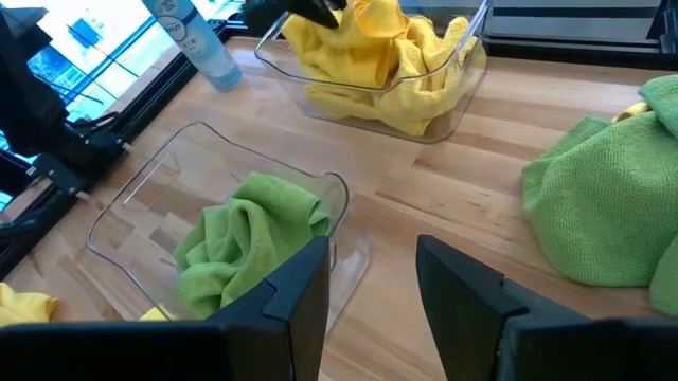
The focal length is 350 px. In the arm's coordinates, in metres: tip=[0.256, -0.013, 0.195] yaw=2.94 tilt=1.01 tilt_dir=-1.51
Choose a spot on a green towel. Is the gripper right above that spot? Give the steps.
Green towel: pixel (249, 249)
Where the gripper would land: (459, 353)
Offset right in the picture ≈ -0.160 m
Offset up in the picture ≈ 0.084 m
Picture right, in the arm's axes = (cos(yaw), sin(yaw)) = (cos(2.94), sin(2.94)) = (-0.980, 0.200)
Picture up, in the arm's axes = (-sin(yaw), cos(yaw)) = (-0.200, -0.980)
Move = offset right · picture right + offset up · picture up = -0.160 · (-0.980, 0.200) + 0.084 · (-0.200, -0.980) = (0.140, -0.114) m
Goal = tip + move = (0.256, -0.013) + (0.140, -0.114) = (0.396, -0.127) m
Length of the move = √(0.140² + (-0.114)²) = 0.181 m
Lined up (within 0.02 m)? 0.181 ≥ 0.02, so no
